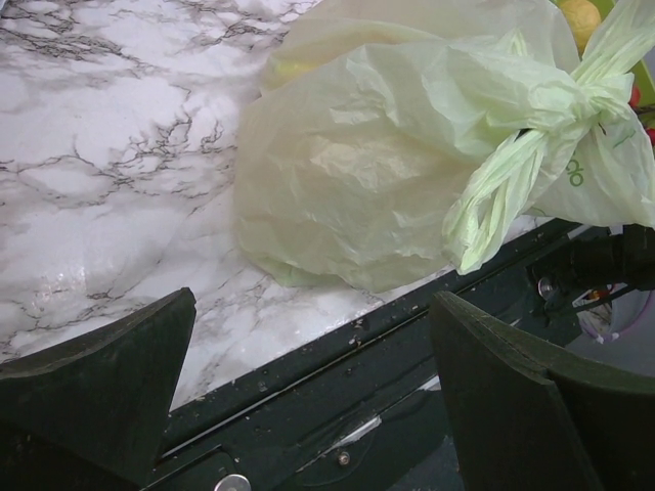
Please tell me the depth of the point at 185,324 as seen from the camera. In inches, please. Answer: 5.6 in.
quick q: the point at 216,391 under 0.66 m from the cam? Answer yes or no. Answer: Yes.
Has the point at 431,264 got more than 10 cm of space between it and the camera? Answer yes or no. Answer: Yes.
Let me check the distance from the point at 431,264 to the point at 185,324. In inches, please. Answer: 7.8 in.
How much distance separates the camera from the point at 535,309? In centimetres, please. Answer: 50.3 cm.
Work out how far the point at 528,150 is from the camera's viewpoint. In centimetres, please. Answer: 19.8 cm.
